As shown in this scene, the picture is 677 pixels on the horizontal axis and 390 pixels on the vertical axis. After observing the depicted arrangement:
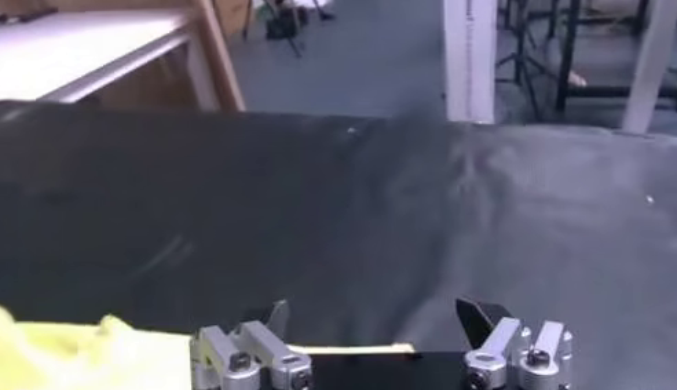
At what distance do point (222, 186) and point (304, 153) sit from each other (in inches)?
3.58

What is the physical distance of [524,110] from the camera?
202.6 centimetres

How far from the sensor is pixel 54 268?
0.382 meters

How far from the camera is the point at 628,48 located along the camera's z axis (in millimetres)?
2539

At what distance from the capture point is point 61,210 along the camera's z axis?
0.454 meters

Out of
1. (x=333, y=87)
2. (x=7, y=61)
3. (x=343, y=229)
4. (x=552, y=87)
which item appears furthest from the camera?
(x=333, y=87)

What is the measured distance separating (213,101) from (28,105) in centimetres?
62.1

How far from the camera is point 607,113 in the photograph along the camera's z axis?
1.909m

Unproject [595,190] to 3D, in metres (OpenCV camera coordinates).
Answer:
(0.209, -0.003, 0.360)

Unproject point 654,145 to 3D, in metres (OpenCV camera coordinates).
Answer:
(0.283, -0.044, 0.395)

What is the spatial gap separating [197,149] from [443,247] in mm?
314

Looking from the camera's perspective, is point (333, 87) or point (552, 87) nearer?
point (552, 87)

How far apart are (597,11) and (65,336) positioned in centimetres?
370.7

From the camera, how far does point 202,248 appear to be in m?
0.374

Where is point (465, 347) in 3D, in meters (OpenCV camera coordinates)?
(0.076, 0.091, 0.264)

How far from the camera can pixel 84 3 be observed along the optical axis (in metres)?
1.525

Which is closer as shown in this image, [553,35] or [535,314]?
[535,314]

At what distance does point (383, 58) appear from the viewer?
299.5 centimetres

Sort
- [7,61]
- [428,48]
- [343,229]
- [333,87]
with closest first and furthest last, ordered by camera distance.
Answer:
[343,229], [7,61], [333,87], [428,48]

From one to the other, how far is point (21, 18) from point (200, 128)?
1222mm

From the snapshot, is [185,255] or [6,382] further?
[185,255]

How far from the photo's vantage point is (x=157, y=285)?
0.346 meters

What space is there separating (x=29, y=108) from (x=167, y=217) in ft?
1.505
